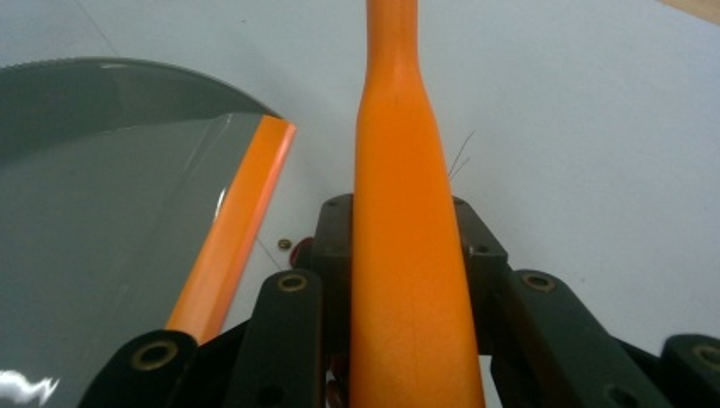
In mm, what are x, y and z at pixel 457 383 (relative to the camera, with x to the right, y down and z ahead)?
(16, 29, 60)

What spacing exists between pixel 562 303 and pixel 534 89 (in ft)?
0.553

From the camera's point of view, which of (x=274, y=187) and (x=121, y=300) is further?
(x=274, y=187)

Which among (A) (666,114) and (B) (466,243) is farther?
(A) (666,114)

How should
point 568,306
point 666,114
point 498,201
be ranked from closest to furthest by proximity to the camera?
point 568,306 → point 498,201 → point 666,114

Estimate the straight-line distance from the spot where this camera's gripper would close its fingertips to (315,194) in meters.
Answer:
0.062

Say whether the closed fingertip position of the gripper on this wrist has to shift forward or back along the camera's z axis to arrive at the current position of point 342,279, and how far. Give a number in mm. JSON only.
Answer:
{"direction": "back", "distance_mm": 34}

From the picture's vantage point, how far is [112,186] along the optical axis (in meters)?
0.170

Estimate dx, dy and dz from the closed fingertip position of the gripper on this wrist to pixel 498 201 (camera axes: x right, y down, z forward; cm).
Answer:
(5.3, -0.7, 5.1)

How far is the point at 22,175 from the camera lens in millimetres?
174

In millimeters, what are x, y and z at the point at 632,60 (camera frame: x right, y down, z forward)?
(159, -83, 213)

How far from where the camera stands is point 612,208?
161 mm

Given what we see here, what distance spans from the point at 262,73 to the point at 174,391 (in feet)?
0.626

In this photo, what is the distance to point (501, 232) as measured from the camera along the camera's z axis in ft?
0.509

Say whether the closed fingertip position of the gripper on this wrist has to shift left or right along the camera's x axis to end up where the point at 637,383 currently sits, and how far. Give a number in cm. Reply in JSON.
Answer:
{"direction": "right", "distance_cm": 2.8}

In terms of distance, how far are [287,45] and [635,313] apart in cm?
21.9

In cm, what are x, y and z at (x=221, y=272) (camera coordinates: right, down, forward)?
(-5.3, 2.7, 14.2)

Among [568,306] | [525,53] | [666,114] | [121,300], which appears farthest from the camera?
[525,53]

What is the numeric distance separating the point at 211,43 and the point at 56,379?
0.619 ft

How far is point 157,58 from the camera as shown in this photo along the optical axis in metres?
0.219

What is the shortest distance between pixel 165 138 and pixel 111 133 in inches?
1.16

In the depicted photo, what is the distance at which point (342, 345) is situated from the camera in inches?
3.11

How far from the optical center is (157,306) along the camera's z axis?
14.0 cm

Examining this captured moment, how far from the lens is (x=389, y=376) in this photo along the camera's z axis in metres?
0.061

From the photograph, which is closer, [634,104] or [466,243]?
[466,243]

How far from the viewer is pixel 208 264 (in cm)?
14.3

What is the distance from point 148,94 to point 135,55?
0.042m
